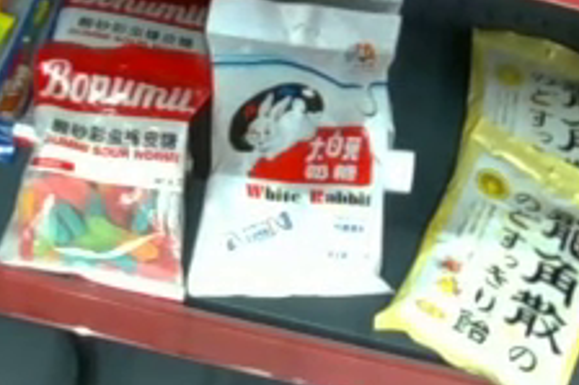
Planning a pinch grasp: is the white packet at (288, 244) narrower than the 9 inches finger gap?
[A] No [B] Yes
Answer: B
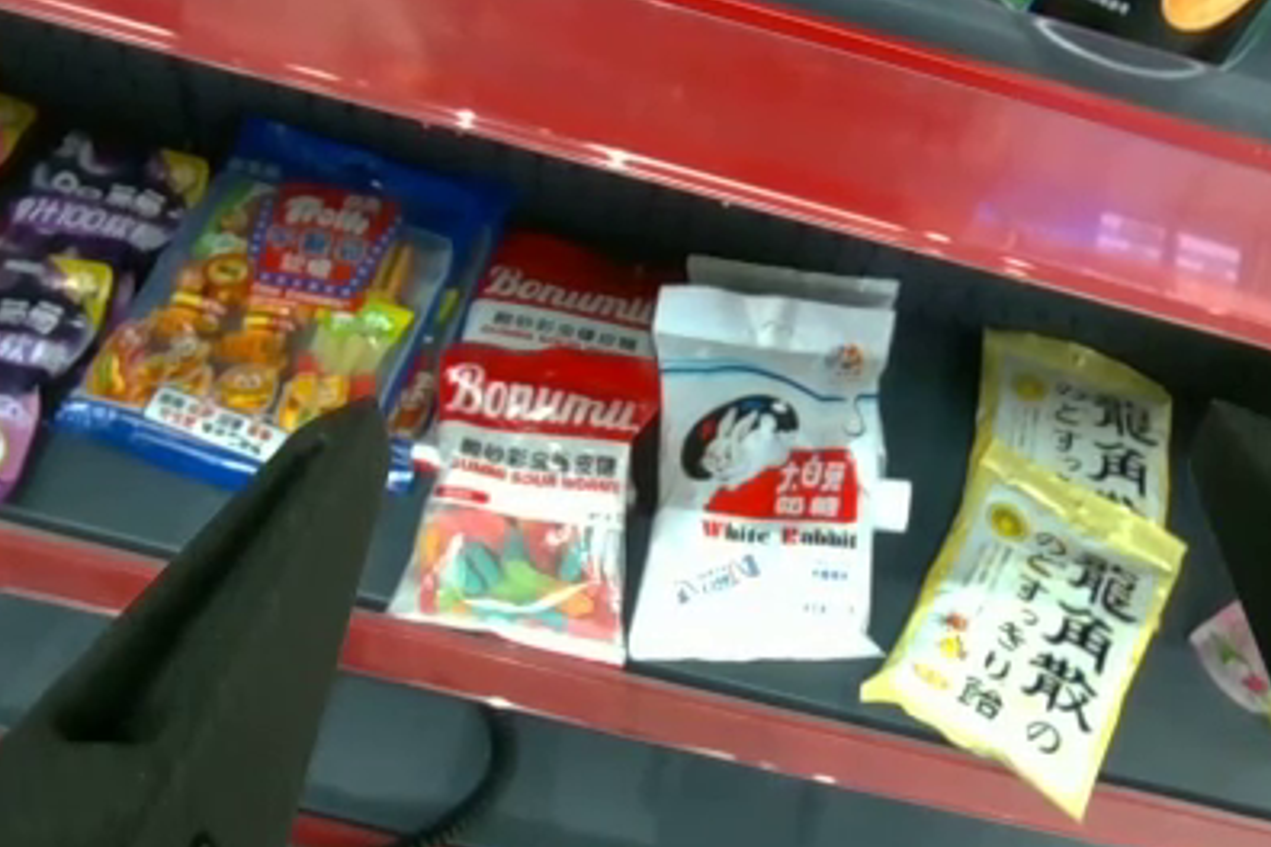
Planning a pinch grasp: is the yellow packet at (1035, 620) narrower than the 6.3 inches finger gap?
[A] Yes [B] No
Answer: A
